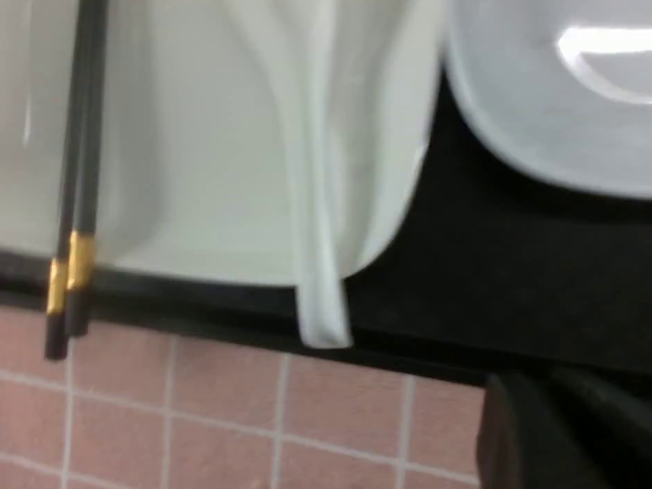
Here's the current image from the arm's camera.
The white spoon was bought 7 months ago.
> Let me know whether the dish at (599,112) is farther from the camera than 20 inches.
No.
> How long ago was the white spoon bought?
7 months ago
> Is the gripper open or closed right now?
I can't tell, because only a dark, blurry shape that may be part of the gripper shows at the bottom right corner.
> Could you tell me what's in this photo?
A white plate with a white spoon and black chopsticks with gold bands lies on a black surface beside a round pale dish, with pink tile-patterned squares below and a dark blurry shape at the bottom right corner.
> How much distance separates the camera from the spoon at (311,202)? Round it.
9 inches.
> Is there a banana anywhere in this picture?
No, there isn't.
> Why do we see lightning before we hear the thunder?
Light travels much faster than sound, so the flash reaches us first.
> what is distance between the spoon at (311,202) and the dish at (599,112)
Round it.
4 inches.
